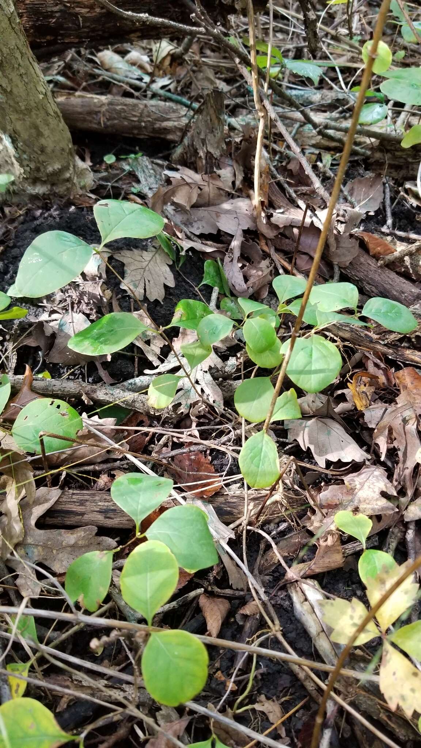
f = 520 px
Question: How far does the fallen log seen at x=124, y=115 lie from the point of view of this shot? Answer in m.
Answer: 0.77 m.

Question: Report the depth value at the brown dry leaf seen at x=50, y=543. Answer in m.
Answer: 0.44 m.

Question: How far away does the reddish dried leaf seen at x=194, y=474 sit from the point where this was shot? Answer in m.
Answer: 0.49 m.

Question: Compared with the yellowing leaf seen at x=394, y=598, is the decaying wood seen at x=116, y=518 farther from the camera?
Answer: Yes.

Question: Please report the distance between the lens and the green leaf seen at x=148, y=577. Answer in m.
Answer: 0.32 m.

